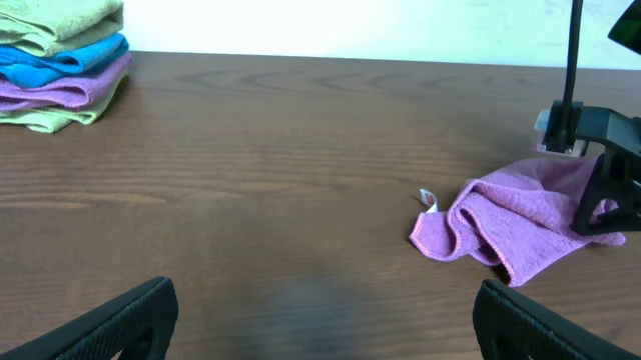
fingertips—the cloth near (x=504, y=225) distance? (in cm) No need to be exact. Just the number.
28
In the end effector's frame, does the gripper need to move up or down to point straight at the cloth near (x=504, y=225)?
down
